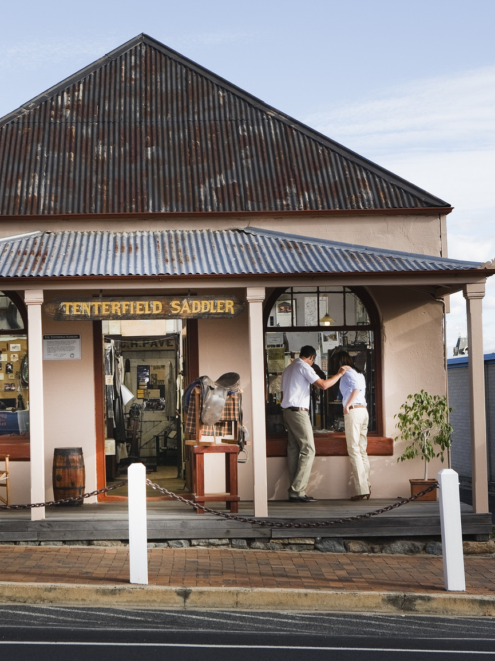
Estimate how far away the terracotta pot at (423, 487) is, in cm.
1160.2
